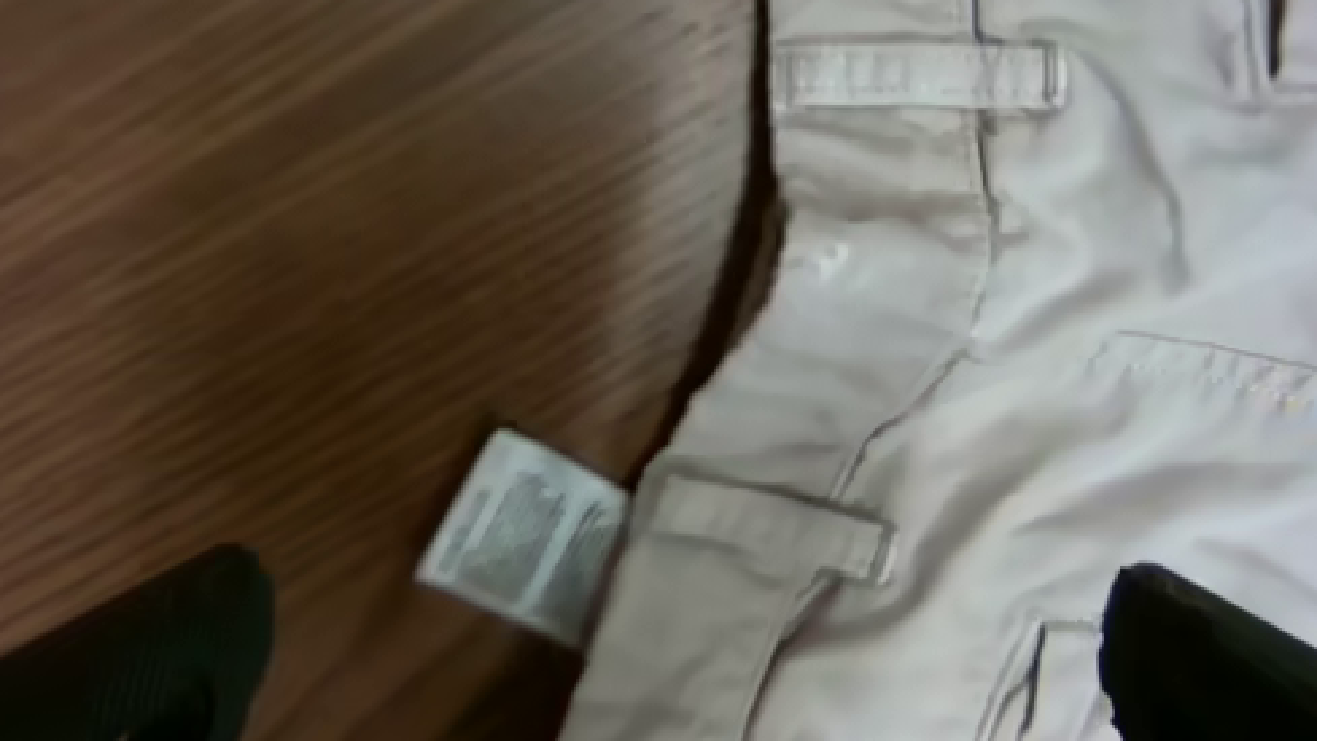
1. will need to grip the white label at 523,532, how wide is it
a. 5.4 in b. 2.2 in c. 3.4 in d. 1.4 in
d.
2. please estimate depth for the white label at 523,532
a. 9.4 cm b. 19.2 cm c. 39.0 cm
b.
